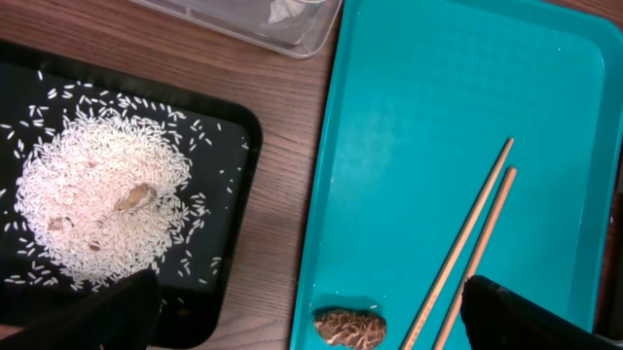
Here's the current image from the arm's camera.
Prompt: Need depth of pixel 562,61 from the camera.
(A) 15.2 cm
(B) 31.9 cm
(C) 7.3 cm
(D) 66.7 cm
Response: B

Prompt: For pixel 588,324 and pixel 201,193, whose distance to the camera is larger?
(A) pixel 588,324
(B) pixel 201,193
Response: A

Prompt: What's the distance to pixel 455,220 from the camera position?
(A) 49.7 cm
(B) 30.3 cm
Response: B

Prompt: How far off is pixel 276,171 from whoever took this picture?
(A) 7.3 cm
(B) 14.3 cm
(C) 27.8 cm
Response: C

Prompt: Where along the depth axis is pixel 307,56, counting from the camera?
(A) 53.8 cm
(B) 38.4 cm
(C) 27.4 cm
(D) 19.6 cm
Response: C

